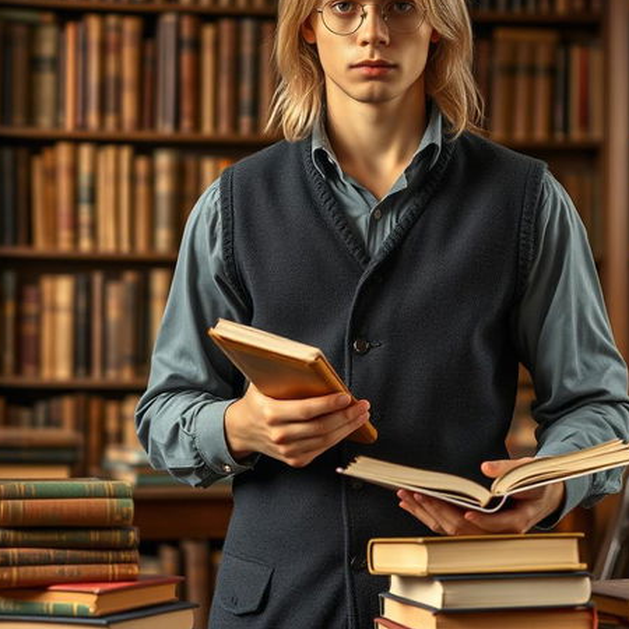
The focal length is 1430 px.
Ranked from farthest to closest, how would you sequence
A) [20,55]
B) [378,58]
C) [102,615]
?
[20,55]
[378,58]
[102,615]

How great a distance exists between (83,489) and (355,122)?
62 cm

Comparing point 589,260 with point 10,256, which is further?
point 10,256

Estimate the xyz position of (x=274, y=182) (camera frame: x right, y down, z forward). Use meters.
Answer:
(-0.05, -0.16, 1.77)

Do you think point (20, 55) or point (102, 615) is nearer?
point (102, 615)

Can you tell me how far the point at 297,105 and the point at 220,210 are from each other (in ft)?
0.60

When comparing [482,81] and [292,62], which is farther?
[482,81]

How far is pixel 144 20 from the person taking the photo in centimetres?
469

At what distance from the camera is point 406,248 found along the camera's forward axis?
169 cm

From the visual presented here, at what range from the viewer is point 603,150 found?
183 inches

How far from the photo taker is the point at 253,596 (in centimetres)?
170

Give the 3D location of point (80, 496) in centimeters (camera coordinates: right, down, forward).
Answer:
(-22, 17, 136)

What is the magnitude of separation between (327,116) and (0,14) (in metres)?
3.02

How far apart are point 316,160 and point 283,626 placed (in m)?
0.56

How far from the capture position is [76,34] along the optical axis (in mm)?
4526

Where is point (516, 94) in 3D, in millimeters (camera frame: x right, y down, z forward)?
(660, -719, 4647)

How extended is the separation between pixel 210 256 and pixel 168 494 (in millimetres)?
1985

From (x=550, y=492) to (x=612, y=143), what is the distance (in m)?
3.28

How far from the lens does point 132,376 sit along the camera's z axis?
4548mm

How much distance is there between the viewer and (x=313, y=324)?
1.69 metres

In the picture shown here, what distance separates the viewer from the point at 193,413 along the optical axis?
5.40ft

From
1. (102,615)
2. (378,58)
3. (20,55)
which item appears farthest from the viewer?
(20,55)

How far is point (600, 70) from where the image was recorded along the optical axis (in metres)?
4.68
